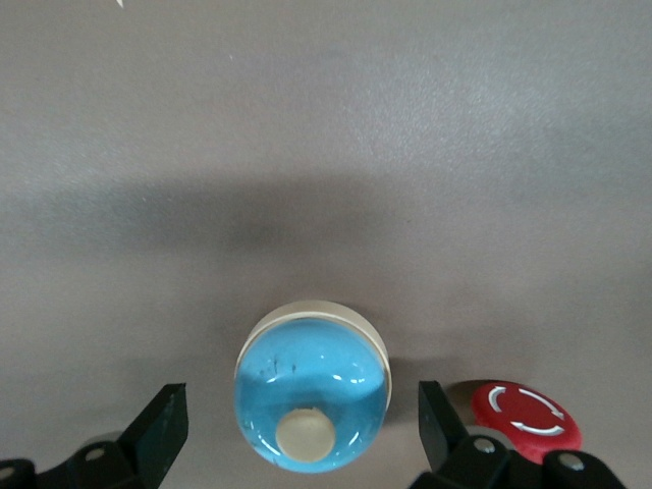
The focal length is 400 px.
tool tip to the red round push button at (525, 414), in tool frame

Right: 8.5 centimetres, down: 0.2 centimetres, back: 1.7 centimetres

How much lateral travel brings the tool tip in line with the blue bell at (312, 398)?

Right: 0.5 centimetres

